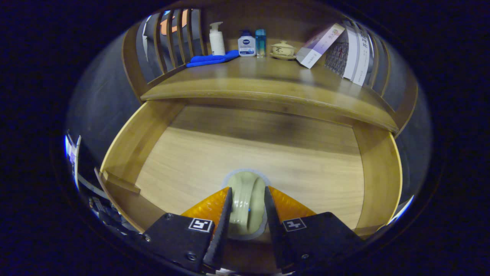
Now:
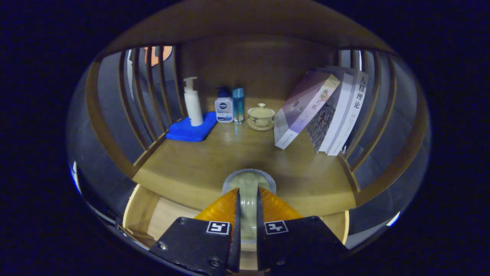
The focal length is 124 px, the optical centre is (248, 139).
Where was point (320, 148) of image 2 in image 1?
[345, 74]
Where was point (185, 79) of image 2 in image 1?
[211, 24]
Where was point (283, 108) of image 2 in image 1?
[304, 46]
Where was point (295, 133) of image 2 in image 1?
[319, 54]
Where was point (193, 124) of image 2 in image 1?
[215, 54]
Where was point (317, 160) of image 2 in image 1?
[344, 83]
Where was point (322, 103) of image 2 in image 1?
[336, 36]
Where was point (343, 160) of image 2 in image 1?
[369, 89]
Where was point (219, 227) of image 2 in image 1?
on the gripper
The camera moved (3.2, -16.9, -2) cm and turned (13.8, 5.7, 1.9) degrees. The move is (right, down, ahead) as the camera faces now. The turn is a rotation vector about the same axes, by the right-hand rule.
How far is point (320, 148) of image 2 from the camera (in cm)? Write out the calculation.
In image 1: (345, 74)
Lens distortion: too large to triangulate
Estimated depth ≈ 28.3 cm
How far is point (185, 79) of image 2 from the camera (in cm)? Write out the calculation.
In image 1: (211, 24)
Lens distortion: too large to triangulate
Estimated depth ≈ 28.3 cm
